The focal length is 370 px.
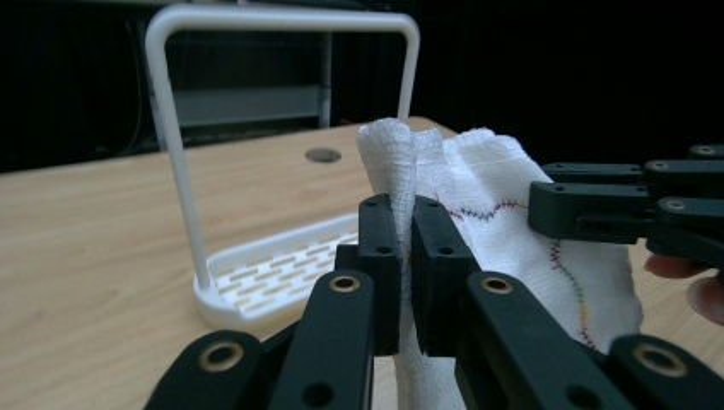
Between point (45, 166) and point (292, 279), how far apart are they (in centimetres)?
167.3

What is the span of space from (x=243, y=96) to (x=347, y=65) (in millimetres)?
821

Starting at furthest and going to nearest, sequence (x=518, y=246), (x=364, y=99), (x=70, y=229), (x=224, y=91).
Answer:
(x=364, y=99) > (x=224, y=91) > (x=70, y=229) > (x=518, y=246)

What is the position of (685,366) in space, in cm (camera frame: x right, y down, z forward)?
(4.3, 2.2, 4.9)

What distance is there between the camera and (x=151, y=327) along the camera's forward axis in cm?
25.1

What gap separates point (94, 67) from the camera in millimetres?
1558

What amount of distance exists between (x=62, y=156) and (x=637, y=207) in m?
1.761

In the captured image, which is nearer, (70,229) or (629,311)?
(629,311)

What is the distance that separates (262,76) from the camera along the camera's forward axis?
1732 mm

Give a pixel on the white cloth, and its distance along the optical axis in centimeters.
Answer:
(504,188), 15.3 centimeters

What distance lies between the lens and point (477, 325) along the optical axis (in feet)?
0.209

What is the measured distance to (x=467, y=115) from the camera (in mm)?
1499

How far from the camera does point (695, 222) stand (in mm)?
125

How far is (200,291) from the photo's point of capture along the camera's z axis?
247mm

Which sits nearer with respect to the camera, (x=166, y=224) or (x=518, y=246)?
(x=518, y=246)

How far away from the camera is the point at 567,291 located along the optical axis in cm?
14.7

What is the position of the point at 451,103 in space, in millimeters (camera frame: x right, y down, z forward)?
(363, -416, 1507)

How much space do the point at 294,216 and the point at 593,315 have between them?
11.15 inches
